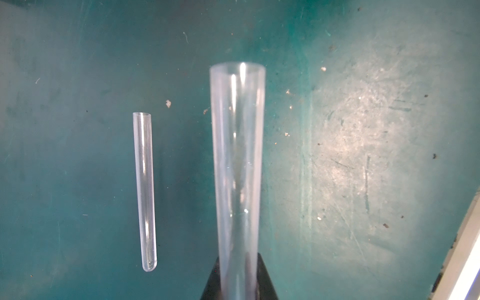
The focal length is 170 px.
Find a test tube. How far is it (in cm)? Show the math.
Position in the image: (142, 119)
Edges: (141, 112), (148, 271)
Size in the image = sqrt((148 - 141)^2 + (271 - 112)^2) = 159 px
Physical size: about 15.6 cm
Depth = focal length * physical size / size in the image = 170 * 15.6 / 159 = 16.7 cm
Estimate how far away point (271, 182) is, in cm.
15.0
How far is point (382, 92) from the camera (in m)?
0.129
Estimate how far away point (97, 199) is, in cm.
18.6
